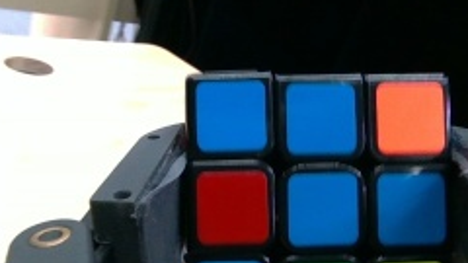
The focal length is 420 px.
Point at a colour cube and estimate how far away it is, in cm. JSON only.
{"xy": [318, 170], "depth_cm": 9.5}
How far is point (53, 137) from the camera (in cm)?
35.0
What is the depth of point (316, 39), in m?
1.248
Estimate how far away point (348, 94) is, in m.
0.096
